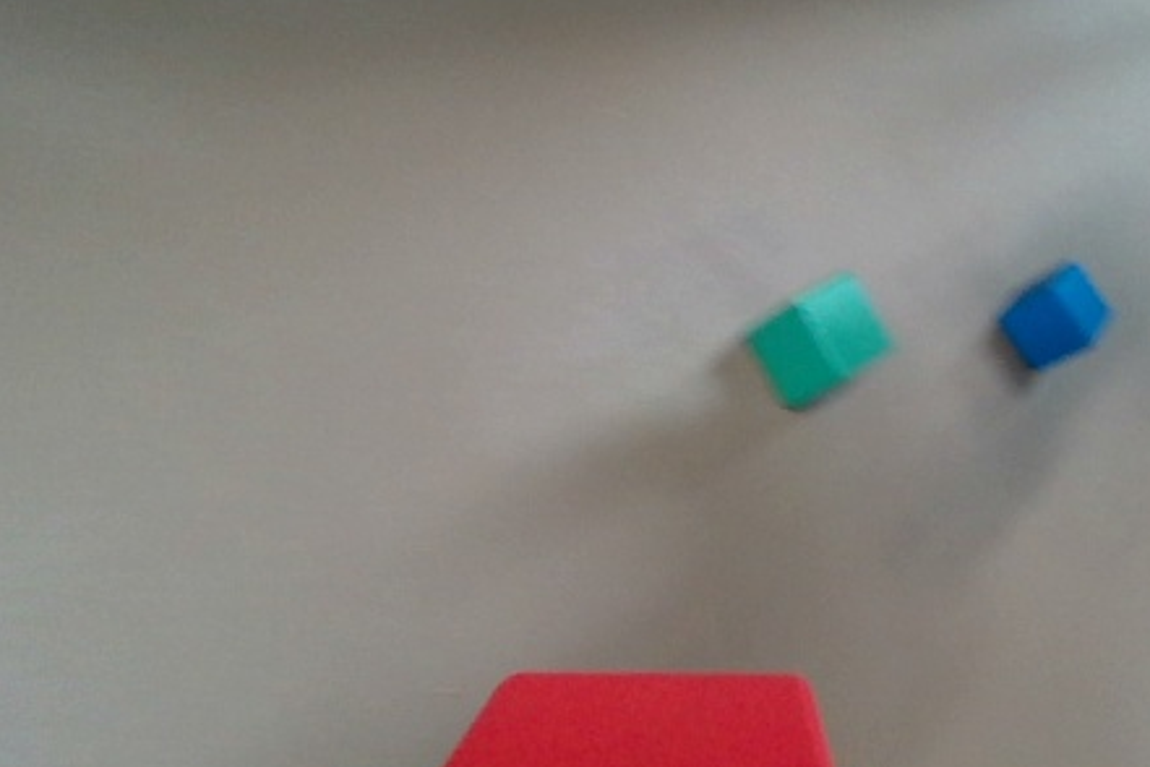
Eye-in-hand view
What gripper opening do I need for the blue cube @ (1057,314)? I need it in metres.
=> 0.071 m
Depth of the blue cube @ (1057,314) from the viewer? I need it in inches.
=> 27.5 in
